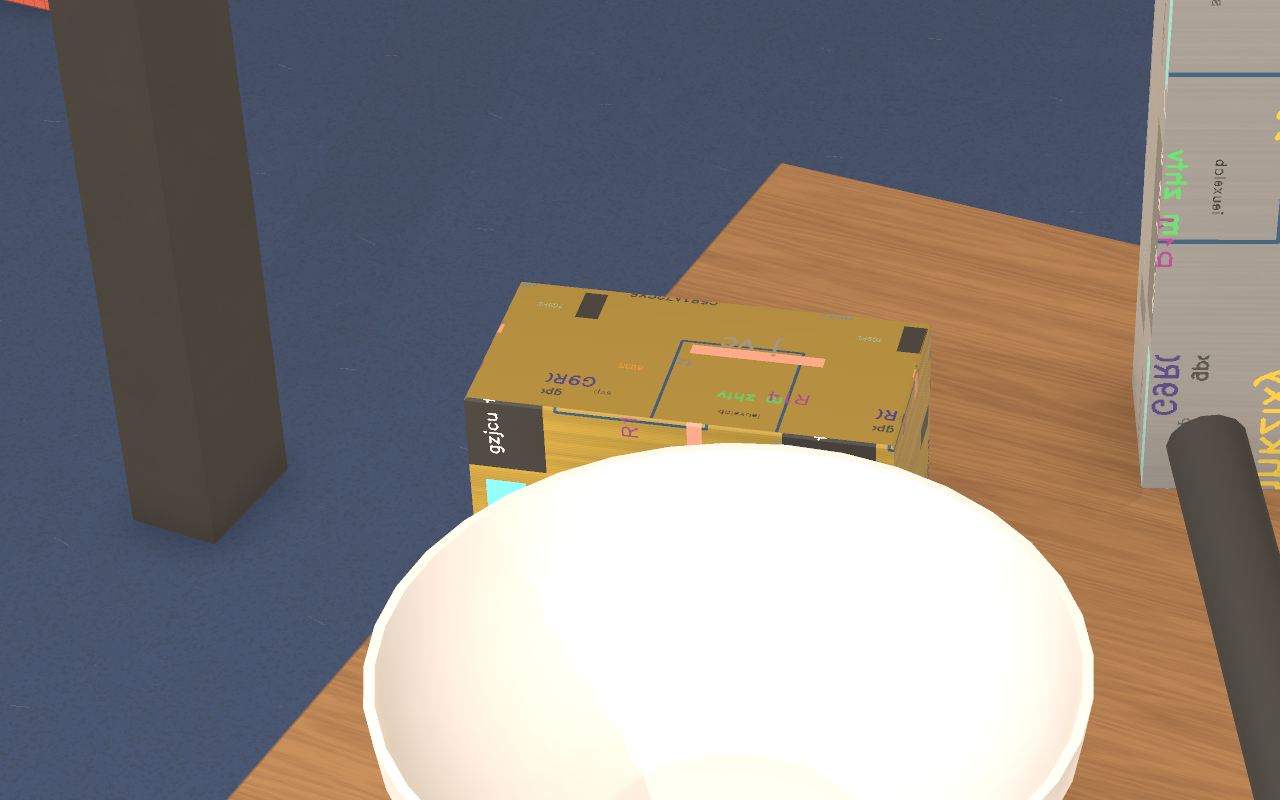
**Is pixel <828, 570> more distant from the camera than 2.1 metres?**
No.

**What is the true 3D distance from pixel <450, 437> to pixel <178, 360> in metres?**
Approximately 0.27 metres.

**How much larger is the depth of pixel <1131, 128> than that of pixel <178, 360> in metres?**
Approximately 0.51 metres.

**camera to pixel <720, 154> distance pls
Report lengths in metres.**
Approximately 2.78 metres.

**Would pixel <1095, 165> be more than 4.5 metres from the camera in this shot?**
No.

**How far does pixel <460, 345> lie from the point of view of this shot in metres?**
Approximately 2.56 metres.

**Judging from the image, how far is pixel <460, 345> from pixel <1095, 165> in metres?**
Approximately 0.57 metres.

